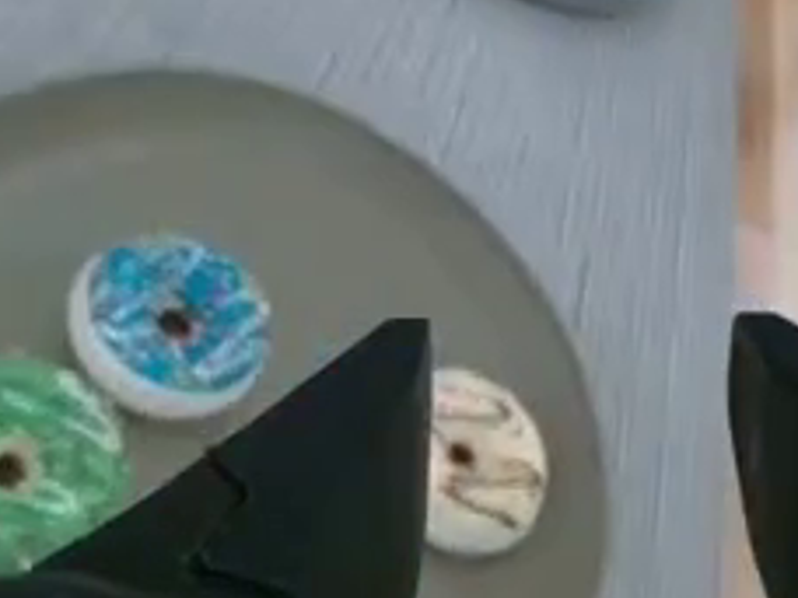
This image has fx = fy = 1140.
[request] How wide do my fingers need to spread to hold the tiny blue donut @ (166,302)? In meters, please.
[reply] 0.047 m
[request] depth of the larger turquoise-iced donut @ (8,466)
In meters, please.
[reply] 0.234 m
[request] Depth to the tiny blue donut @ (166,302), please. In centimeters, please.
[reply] 27.8 cm
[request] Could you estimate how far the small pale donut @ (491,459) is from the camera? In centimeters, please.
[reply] 30.0 cm
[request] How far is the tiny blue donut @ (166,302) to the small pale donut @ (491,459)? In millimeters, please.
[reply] 94 mm
